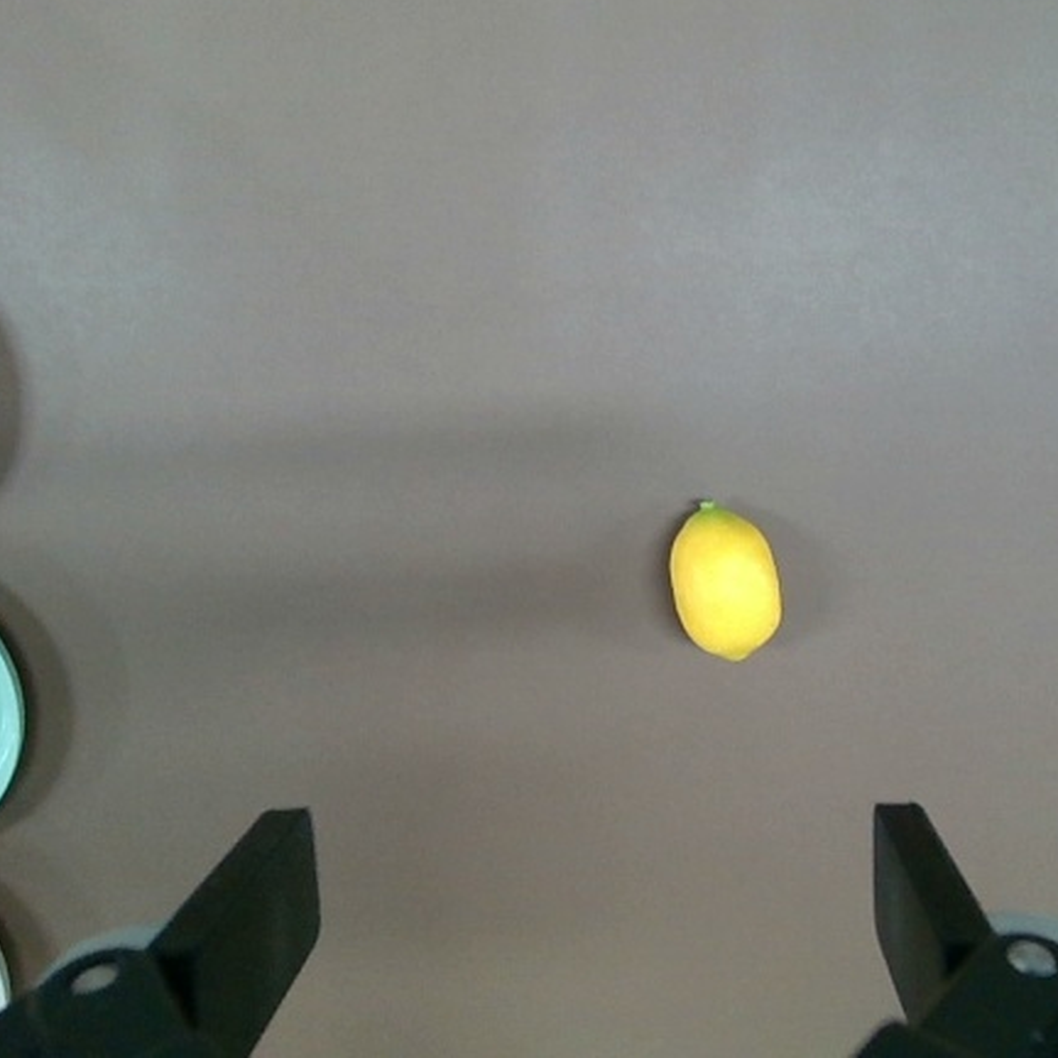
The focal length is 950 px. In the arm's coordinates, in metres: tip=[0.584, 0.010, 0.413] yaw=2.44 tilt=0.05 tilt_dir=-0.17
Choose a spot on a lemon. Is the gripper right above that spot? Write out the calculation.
Lemon: pixel (721, 557)
Spot straight below the gripper: (663, 477)
Gap right in the picture: about 0.032 m
Gap up in the picture: about -0.035 m
Picture right, in the arm's axes = (cos(yaw), sin(yaw)) = (cos(2.44), sin(2.44)) = (-0.764, 0.645)
Picture up, in the arm's axes = (-sin(yaw), cos(yaw)) = (-0.645, -0.764)
Move = gap right * picture right + gap up * picture up = 0.032 * (-0.764, 0.645) + (-0.035) * (-0.645, -0.764) = (-0.002, 0.047) m
Target = tip + move = (0.584, 0.010) + (-0.002, 0.047) = (0.582, 0.057) m
Length of the move = sqrt((-0.002)^2 + 0.047^2) = 0.047 m
Lined up (within 0.02 m)? 0.047 >= 0.02, so no
